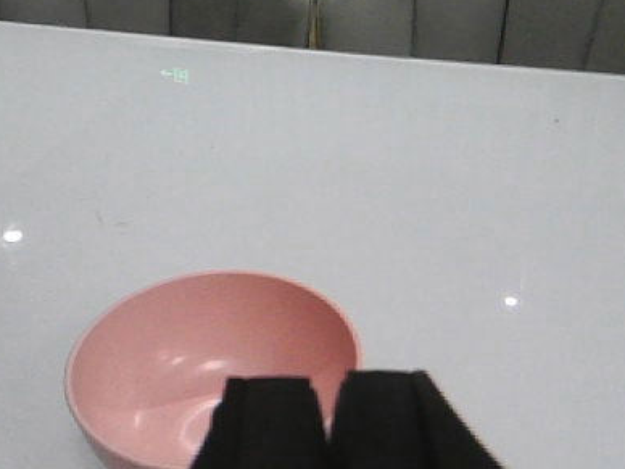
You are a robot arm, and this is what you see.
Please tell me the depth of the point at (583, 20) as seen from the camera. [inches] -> About 40.8 in
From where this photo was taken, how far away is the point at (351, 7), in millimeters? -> About 1057 mm
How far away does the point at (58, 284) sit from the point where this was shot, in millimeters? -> About 515 mm
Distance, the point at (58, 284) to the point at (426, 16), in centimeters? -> About 74.8 cm
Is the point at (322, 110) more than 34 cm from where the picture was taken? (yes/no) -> Yes
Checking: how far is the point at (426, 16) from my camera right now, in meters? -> About 1.101 m
